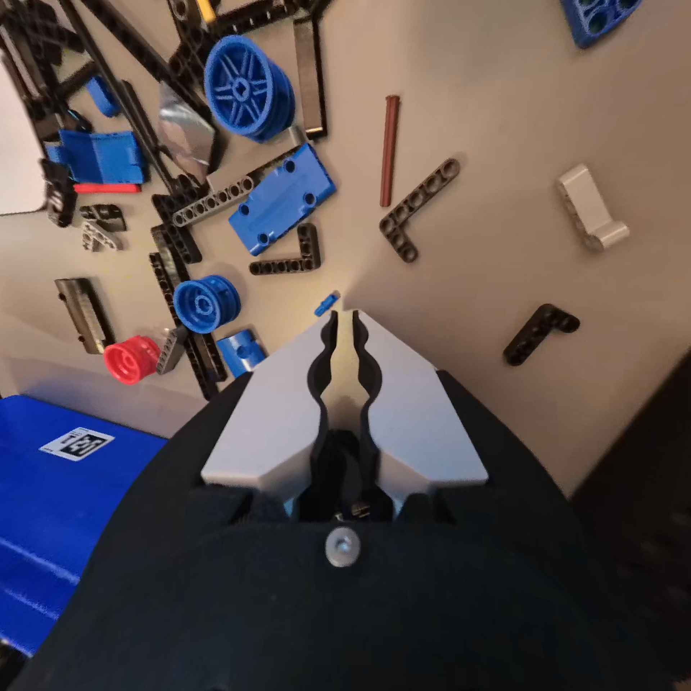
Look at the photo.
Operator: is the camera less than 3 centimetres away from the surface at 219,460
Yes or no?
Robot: no
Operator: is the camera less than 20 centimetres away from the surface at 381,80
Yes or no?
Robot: yes
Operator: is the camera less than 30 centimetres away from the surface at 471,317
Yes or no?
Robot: yes
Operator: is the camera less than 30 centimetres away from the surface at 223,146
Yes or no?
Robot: yes
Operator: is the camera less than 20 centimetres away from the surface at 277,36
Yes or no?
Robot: yes
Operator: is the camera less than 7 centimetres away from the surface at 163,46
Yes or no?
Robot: no
